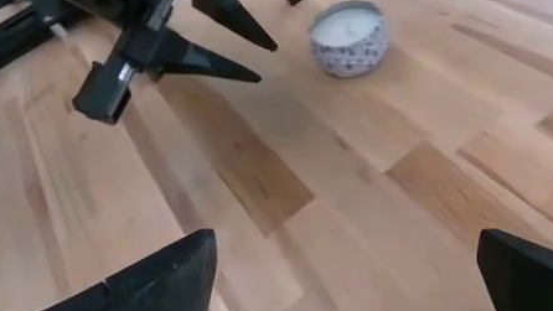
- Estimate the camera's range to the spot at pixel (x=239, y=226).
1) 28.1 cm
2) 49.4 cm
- 1) 28.1 cm
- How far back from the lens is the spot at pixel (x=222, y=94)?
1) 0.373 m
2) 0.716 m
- 1) 0.373 m
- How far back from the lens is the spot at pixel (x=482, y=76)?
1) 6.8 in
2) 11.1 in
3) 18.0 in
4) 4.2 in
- 2) 11.1 in
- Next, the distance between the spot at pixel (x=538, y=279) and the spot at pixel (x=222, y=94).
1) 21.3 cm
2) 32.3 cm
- 2) 32.3 cm
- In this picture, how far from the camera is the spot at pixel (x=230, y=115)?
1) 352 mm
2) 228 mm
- 1) 352 mm
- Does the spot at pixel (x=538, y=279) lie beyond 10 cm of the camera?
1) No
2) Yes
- 1) No
